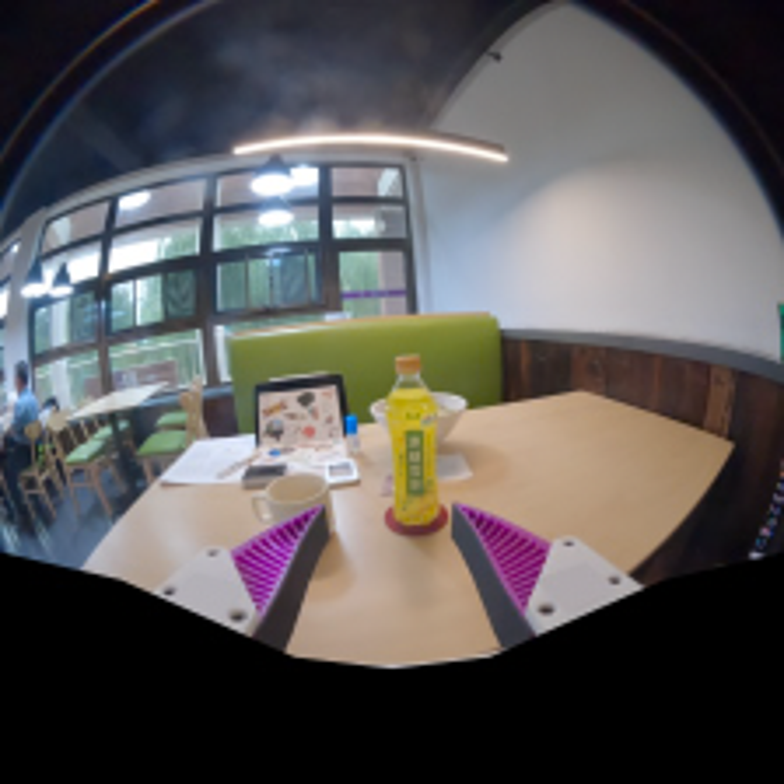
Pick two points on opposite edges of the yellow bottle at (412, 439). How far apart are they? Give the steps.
True span ~ 5.3 cm
Opposite edges: (394, 440), (436, 438)
Span in pixels = sqrt((436 - 394)**2 + (440 - 438)**2) = 42 px
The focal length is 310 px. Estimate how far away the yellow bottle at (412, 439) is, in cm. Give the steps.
Distance = focal length * true span / span in pixels = 310 * 5.3 / 42 = 39.1 cm
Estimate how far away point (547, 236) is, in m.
1.361
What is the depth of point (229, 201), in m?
2.452
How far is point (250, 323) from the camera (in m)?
2.832
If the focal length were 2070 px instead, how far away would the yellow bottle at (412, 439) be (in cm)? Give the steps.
Distance = focal length * true span / span in pixels = 2070 * 5.3 / 42 = 261.2 cm
